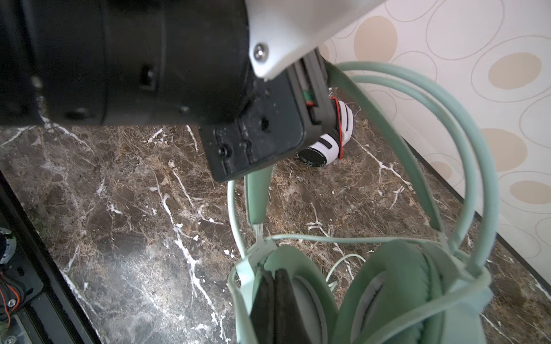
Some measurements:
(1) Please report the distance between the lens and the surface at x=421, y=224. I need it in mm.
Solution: The depth is 444mm.
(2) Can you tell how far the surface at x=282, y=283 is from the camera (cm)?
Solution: Estimated at 8.1cm.
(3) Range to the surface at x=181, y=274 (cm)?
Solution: Estimated at 34.4cm.
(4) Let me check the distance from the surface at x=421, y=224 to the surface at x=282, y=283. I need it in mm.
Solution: 498mm or so.
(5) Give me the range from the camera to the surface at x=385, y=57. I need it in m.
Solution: I'd say 0.462m.
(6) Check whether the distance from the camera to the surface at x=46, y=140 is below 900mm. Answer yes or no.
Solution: yes
